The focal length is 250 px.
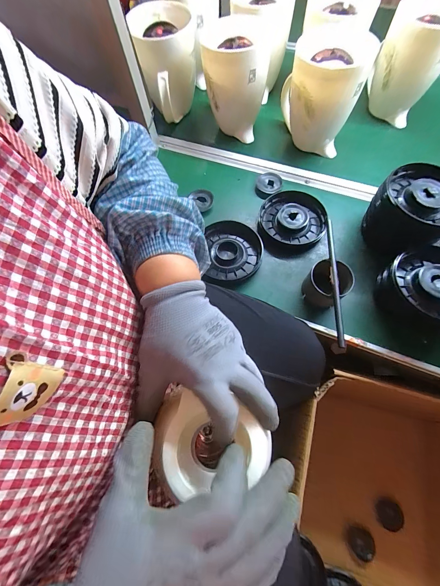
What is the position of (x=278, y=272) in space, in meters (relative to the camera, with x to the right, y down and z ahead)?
(0.120, -0.042, 0.510)

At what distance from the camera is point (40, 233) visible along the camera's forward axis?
16.8cm

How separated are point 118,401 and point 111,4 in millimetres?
623

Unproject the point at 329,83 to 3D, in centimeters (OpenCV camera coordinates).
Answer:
(19.8, -38.1, 45.4)

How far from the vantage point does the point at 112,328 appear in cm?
21.0

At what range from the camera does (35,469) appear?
0.156 metres

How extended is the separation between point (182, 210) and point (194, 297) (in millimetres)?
96

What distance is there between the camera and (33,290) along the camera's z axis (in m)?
0.163

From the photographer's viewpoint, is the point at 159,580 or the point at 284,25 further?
the point at 284,25

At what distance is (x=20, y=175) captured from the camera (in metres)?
0.162

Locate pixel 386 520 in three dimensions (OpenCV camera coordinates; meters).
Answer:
(0.427, 0.585, 0.642)

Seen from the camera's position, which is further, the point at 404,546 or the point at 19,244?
the point at 404,546

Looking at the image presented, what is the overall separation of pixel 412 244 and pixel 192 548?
52.1 centimetres

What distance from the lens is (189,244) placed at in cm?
27.0

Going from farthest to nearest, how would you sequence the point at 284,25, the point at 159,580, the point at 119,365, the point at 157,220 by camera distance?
the point at 284,25 → the point at 157,220 → the point at 119,365 → the point at 159,580

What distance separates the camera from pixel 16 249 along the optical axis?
0.155m

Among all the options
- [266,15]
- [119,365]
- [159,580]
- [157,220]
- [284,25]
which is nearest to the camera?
[159,580]

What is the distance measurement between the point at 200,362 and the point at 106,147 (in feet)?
0.714

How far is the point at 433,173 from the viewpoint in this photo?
17.04 inches

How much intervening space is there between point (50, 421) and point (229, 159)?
0.613 m

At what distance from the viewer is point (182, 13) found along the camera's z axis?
0.491 metres

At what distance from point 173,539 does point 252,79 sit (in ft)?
2.245

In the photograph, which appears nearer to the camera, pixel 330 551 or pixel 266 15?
pixel 266 15
